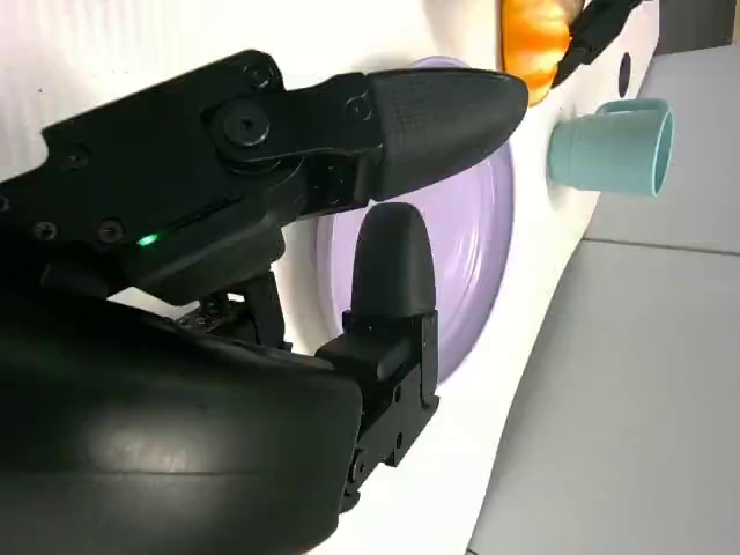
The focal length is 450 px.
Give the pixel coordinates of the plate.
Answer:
(485, 231)

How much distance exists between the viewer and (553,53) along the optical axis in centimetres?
32.8

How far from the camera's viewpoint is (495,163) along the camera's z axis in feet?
1.07

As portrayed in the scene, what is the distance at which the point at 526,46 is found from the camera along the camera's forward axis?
1.064 ft
